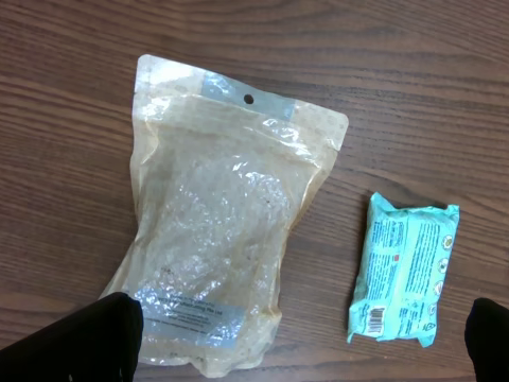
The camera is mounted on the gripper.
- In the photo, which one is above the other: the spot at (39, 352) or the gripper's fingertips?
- the gripper's fingertips
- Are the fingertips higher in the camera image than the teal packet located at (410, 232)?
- no
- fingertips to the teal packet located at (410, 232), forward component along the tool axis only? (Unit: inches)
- ~6.4 inches
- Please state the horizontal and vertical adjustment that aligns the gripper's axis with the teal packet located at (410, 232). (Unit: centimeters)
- right by 8.9 centimeters, down by 7.9 centimeters
